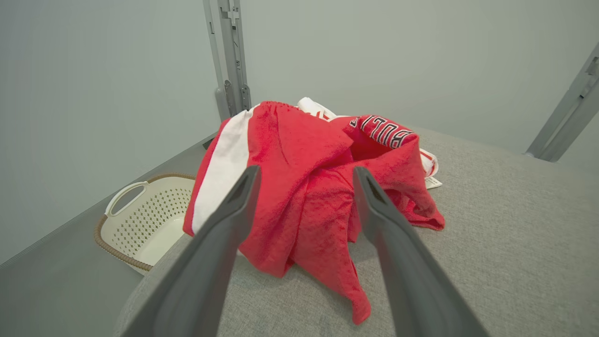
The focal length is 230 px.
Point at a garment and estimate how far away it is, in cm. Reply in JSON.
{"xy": [304, 187], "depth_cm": 15.7}
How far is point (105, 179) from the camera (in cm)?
61.6
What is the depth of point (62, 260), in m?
0.54
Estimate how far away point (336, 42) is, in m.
0.69
